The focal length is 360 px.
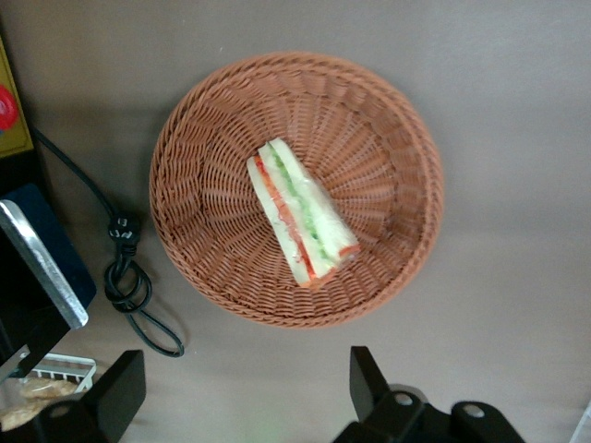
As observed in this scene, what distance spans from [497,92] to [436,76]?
6.4 cm

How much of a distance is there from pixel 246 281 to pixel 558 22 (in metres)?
0.407

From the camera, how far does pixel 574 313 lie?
45.1cm

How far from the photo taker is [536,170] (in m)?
0.381

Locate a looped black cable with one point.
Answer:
[129,287]

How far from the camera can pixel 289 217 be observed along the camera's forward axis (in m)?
0.325

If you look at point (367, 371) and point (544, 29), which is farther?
point (544, 29)

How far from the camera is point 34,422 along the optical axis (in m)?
0.096

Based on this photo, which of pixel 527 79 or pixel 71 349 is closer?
pixel 527 79

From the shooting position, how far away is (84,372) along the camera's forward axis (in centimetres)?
53.0

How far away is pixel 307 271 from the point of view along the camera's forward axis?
0.993 ft

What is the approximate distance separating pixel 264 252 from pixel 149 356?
0.261 meters

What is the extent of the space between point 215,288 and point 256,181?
5.52 inches

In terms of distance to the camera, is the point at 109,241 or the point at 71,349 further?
the point at 71,349

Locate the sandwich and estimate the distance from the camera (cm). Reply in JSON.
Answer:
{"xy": [300, 210], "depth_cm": 32.3}

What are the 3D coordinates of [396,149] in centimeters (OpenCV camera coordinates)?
(9.9, -7.6, 35.7)

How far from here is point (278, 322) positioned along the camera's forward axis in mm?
421

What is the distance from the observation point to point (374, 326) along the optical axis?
47.9cm

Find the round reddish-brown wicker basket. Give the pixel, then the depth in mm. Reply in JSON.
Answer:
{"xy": [199, 185], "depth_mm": 402}

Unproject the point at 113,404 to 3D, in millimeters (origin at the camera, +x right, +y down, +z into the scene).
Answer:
(-62, 60, 119)
